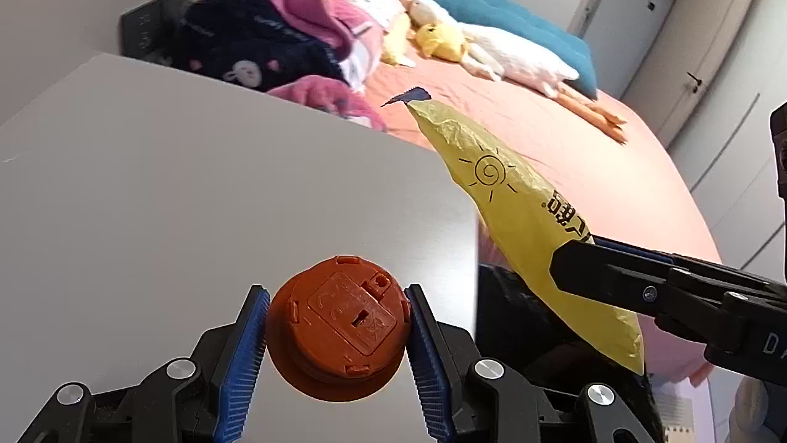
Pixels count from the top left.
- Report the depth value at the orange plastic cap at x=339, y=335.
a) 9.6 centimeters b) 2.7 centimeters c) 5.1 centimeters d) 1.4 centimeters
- a
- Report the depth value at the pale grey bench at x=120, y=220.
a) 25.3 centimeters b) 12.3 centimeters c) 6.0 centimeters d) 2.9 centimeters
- a
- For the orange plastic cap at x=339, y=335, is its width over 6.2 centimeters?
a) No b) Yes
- a
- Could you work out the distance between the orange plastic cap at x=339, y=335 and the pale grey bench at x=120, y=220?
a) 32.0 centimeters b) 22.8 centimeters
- b
